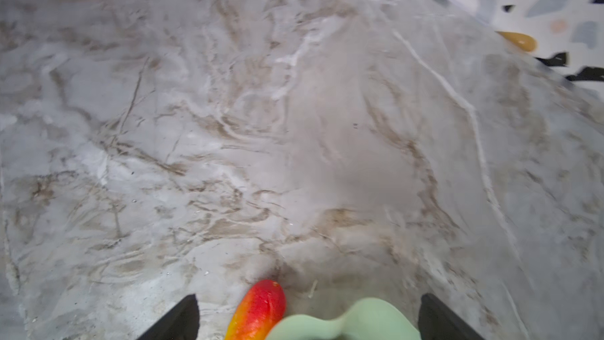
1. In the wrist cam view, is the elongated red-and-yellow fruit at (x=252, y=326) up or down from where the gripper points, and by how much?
down: 0.104m
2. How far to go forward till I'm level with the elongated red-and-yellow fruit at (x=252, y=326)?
around 0.056m
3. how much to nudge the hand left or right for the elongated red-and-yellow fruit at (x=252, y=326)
left: 0.048m
